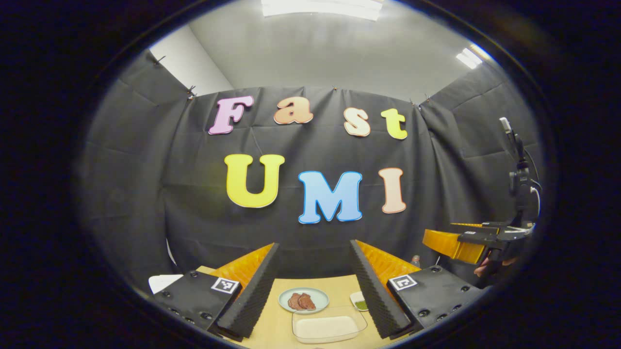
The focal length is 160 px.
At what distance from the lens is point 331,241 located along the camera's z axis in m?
0.795

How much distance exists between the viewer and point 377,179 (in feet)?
2.684

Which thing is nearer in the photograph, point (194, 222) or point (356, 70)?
point (194, 222)

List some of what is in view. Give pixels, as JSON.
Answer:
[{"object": "table", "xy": [276, 320]}, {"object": "round plate", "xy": [320, 300]}]

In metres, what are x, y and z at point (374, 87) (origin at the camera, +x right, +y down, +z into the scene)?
(1.077, -1.693, 2.048)

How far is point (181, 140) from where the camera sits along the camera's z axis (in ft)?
2.519

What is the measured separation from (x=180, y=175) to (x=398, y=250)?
1.415m

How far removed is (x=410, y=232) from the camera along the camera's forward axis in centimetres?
69.6

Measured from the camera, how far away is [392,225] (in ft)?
2.429

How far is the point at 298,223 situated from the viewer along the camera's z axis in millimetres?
792

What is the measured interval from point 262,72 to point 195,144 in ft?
6.859

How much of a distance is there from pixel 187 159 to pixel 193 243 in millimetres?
596

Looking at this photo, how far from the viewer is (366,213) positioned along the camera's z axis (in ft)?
2.611

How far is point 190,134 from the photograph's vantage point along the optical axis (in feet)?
2.598

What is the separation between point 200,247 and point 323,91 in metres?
1.426

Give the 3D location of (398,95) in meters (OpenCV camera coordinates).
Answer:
(1.551, -1.629, 2.078)

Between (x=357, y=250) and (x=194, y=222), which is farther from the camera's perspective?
(x=194, y=222)

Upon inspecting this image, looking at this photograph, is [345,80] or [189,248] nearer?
[189,248]
